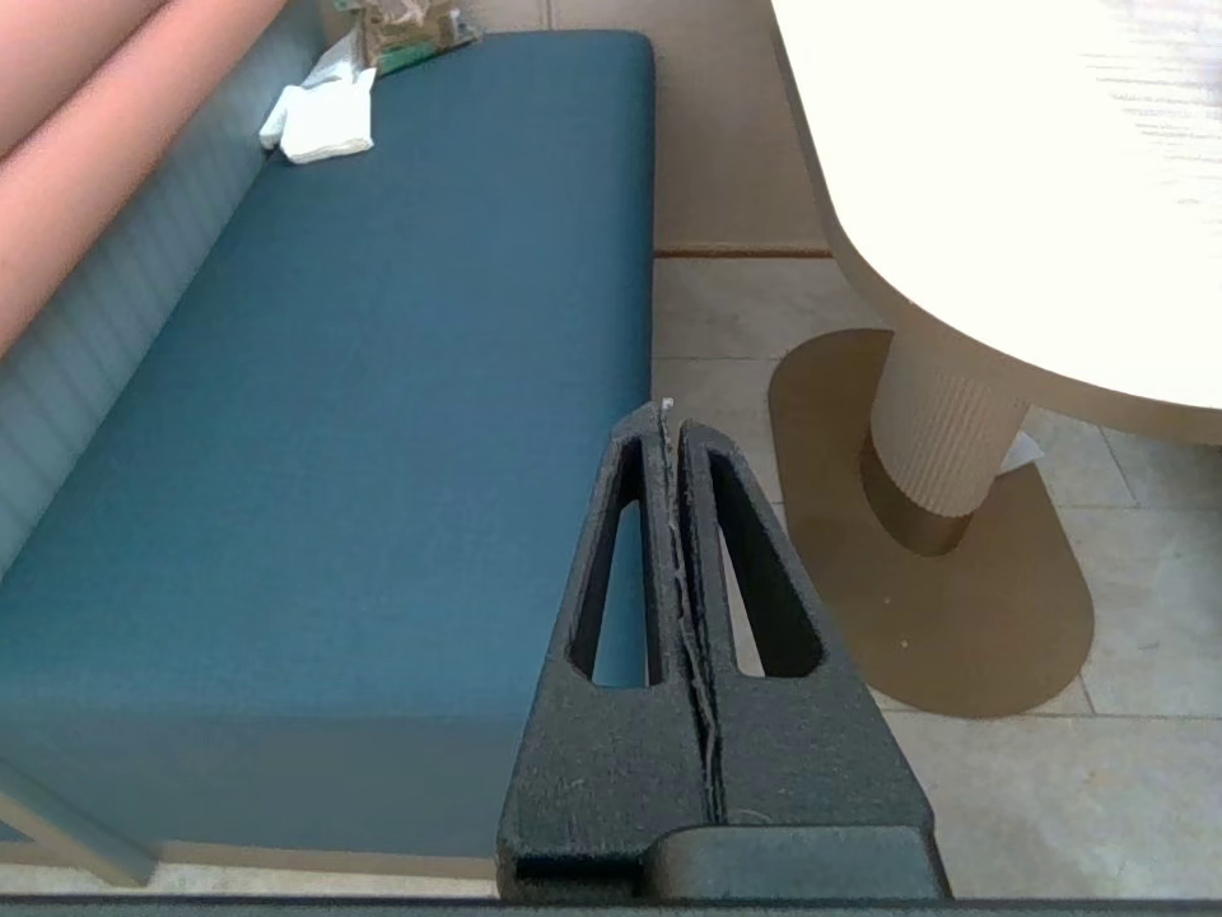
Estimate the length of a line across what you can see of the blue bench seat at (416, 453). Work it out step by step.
True size ≈ 110.1 cm
Opposite edges: (162, 854), (652, 84)
Size in the image = √((652 - 162)² + (854 - 84)²) = 913 px
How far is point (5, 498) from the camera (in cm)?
60.4
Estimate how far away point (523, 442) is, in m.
0.68
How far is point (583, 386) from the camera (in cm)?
72.5
